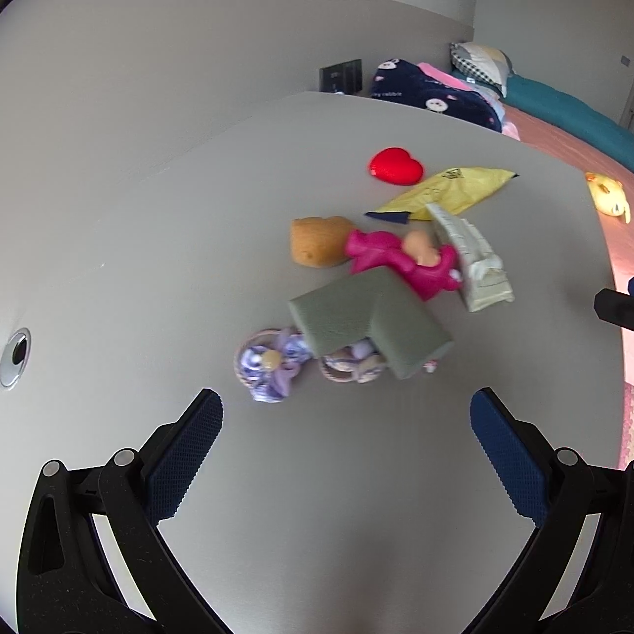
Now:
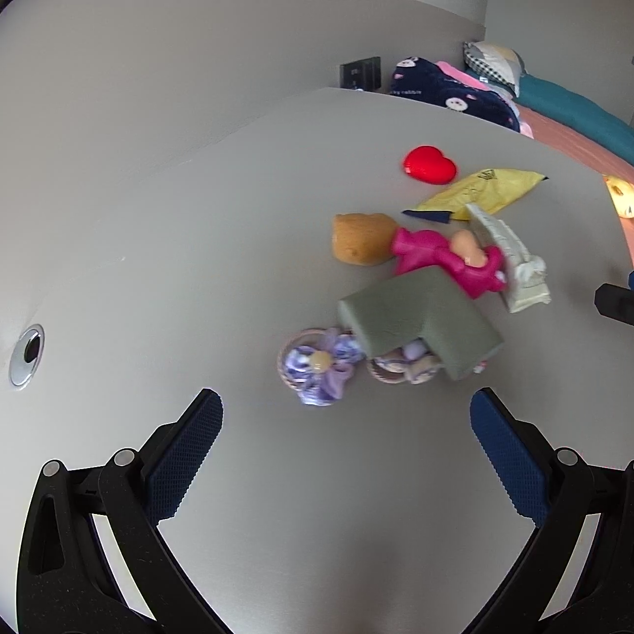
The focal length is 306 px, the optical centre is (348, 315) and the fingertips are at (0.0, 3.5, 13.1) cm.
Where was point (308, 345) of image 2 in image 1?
[263, 345]
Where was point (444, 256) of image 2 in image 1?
[394, 256]
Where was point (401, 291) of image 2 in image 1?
[347, 292]
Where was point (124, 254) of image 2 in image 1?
[105, 260]
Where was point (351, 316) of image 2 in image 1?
[298, 317]
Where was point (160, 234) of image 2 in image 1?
[137, 240]
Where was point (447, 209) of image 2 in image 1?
[406, 210]
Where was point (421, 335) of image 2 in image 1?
[368, 335]
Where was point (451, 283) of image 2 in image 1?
[399, 283]
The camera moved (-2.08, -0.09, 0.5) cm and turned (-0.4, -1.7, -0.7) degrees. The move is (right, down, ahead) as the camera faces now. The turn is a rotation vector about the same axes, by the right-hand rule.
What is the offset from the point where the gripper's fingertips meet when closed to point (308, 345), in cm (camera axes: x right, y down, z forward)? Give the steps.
Same point in image 1: (263, 345)
Lens distortion: small
Without the rotation = (263, 345) rotated by (0.4, 1.7, 0.7) degrees = (272, 342)
Shift in x = 272 − 308 = -36 px
Pixels from centre = 272 − 348 = -76 px
Depth = (focal length × move right − pixels from centre × move ahead) / shift = (306 × (-2.08) − (-76) × 0.5) / (-36) = (-636.48 − (-38)) / (-36) = -598.48 / (-36) = 16.6 cm
Right of the camera = (x − centre x) × depth / focal length = (308 − 348) × 16.6 / 306 = -2.2 cm
Down from the camera = (y − centre y) × depth / focal length = (345 − 315) × 16.6 / 306 = 1.6 cm
From the fingertips = (right, down, depth) − fingertips = (-2.2, 1.6, 16.6) − (0.0, 3.5, 13.1) = (-2.2, -1.9, 3.5) cm
If I closed now, would that point be between the fingertips? no
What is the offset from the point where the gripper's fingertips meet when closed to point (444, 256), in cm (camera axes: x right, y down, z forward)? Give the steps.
Same point in image 1: (394, 256)
Lens distortion: too large to triangulate
Estimated depth ≈ 15.1 cm
Right of the camera ≈ 5.0 cm
Down from the camera ≈ -3.1 cm
From the fingertips = (right, down, depth) − fingertips = (5.0, -3.1, 15.1) − (0.0, 3.5, 13.1) = (5.0, -6.6, 2.0) cm
If I closed now, would that point be between the fingertips? no
